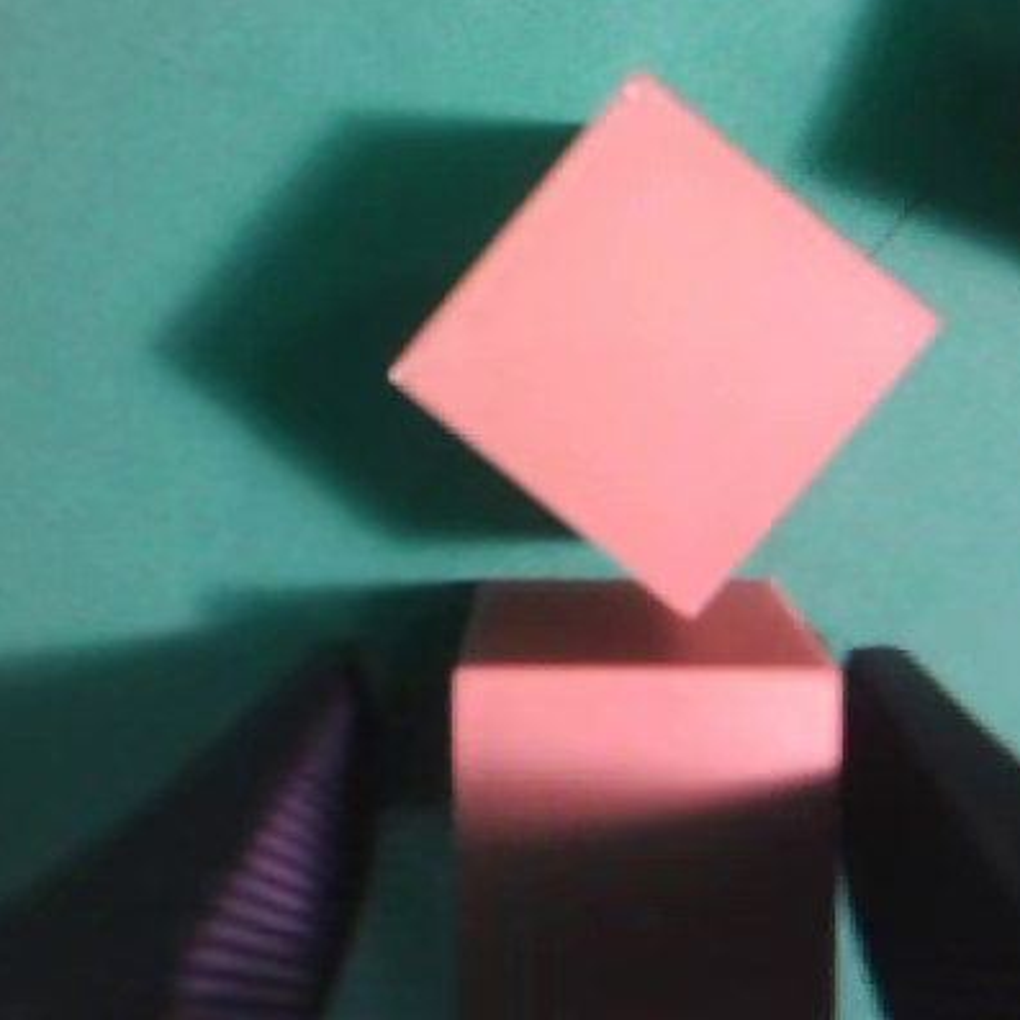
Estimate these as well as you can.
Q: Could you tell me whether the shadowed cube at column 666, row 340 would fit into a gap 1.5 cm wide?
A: Nope.
